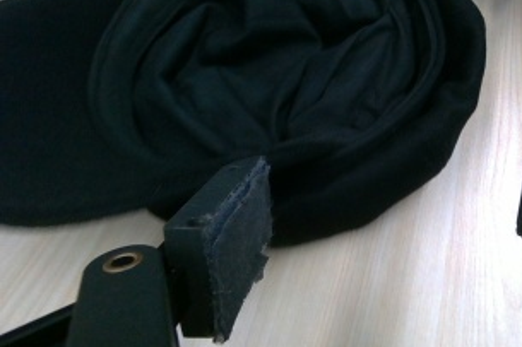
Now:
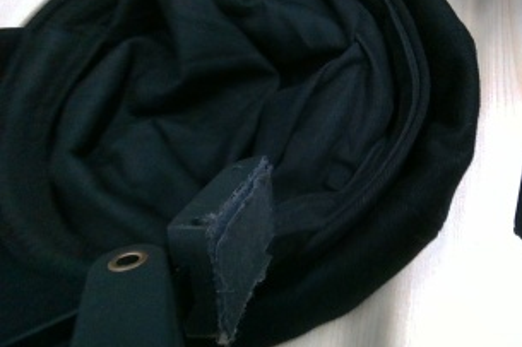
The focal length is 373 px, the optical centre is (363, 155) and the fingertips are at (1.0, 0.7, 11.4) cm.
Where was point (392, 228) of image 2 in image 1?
[407, 149]
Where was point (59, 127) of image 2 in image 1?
[144, 64]
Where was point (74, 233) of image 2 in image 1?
[145, 142]
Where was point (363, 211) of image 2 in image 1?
[384, 135]
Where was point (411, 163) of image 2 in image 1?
[426, 106]
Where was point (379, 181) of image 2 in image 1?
[398, 114]
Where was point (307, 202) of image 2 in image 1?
[338, 130]
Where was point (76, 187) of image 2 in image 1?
[159, 103]
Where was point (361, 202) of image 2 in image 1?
[383, 127]
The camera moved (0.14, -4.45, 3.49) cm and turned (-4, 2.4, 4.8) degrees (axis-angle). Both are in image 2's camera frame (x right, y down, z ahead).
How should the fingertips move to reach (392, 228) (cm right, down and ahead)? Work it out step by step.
Same point in image 1: (407, 149)
Lens distortion: small
With the camera's turn undone = (407, 149) rotated by (4, -2.4, -4.8) degrees = (390, 120)
Disparity in y = 120 - 228 = -108 px
Pixels from centre = 120 - 155 = -35 px
Depth = (focal length × move down - pixels from centre × move ahead) / disparity = (373 × (-4.45) - (-35) × 3.49) / (-108) = (-1659.85 - (-122.15)) / (-108) = -1537.7 / (-108) = 14.2 cm
Right of the camera = (x - centre x) × depth / focal length = (392 - 363) × 14.2 / 373 = 1.1 cm
Down from the camera = (y - centre y) × depth / focal length = (228 - 155) × 14.2 / 373 = 2.8 cm
Offset = (right, down, depth) - fingertips = (1.1, 2.8, 14.2) - (1.0, 0.7, 11.4) = (0.1, 2.1, 2.8) cm
If I closed now, would that point be between the fingertips? no
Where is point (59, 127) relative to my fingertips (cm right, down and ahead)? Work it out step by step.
Same point in image 1: (144, 64)
Lens distortion: small
With the camera's turn undone = (144, 64) rotated by (4, -2.4, -4.8) degrees = (110, 53)
Disparity in y = 53 - 127 = -74 px
Pixels from centre = 53 - 155 = -102 px
Depth = (focal length × move down - pixels from centre × move ahead) / disparity = (373 × (-4.45) - (-102) × 3.49) / (-74) = (-1659.85 - (-355.98)) / (-74) = -1303.87 / (-74) = 17.6 cm
Right of the camera ≈ -14.5 cm
Down from the camera ≈ -1.4 cm
Offset = (right, down, depth) - fingertips = (-14.5, -1.4, 17.6) - (1.0, 0.7, 11.4) = (-15.5, -2.1, 6.2) cm
If I closed now, would that point be between the fingertips? no
